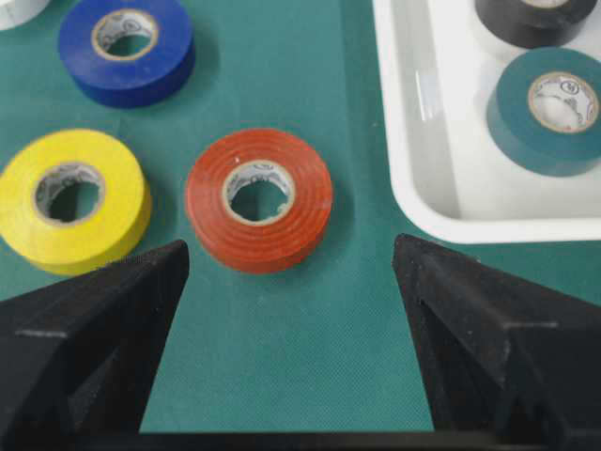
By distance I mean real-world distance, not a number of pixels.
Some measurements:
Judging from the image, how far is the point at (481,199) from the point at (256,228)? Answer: Around 12.0 cm, point to point.
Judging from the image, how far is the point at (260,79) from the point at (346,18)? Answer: Around 6.7 cm, point to point.
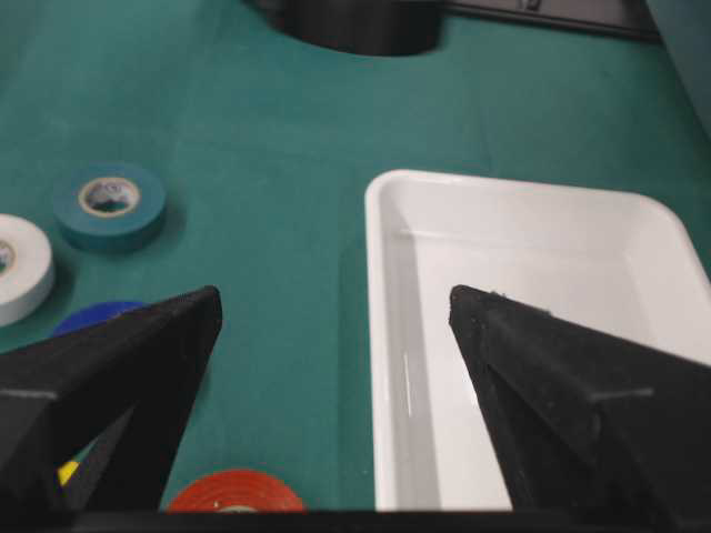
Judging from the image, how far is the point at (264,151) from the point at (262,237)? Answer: Around 8.9 cm, point to point.
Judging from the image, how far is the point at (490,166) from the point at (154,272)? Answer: Around 27.4 cm, point to point.
